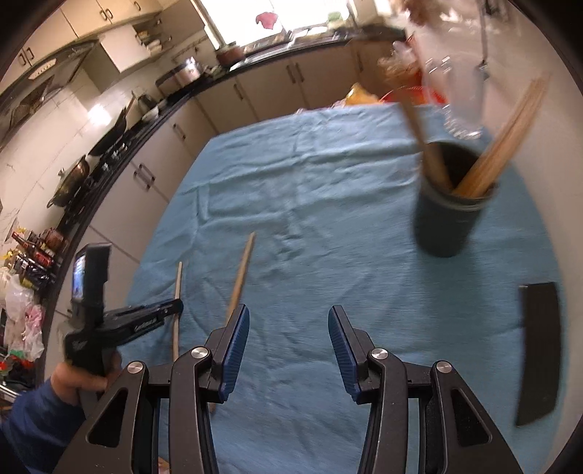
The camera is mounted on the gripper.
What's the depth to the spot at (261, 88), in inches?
roughly 45.2 inches
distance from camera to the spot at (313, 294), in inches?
roughly 9.4 inches
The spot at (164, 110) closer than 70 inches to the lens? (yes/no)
yes
